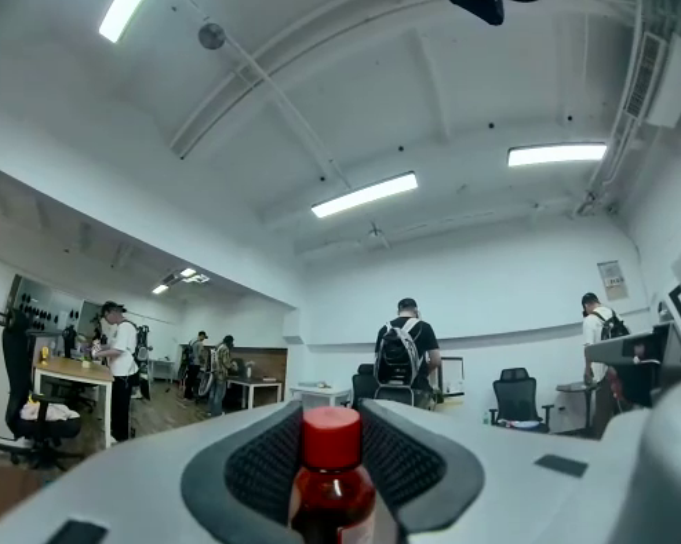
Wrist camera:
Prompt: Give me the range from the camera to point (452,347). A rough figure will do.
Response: about 2.59 m

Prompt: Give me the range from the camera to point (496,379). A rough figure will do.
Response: about 2.18 m

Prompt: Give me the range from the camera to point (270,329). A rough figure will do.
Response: about 4.17 m

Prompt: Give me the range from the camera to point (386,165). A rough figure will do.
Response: about 2.47 m

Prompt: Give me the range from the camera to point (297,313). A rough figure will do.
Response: about 3.66 m

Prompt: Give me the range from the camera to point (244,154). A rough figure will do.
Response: about 2.35 m

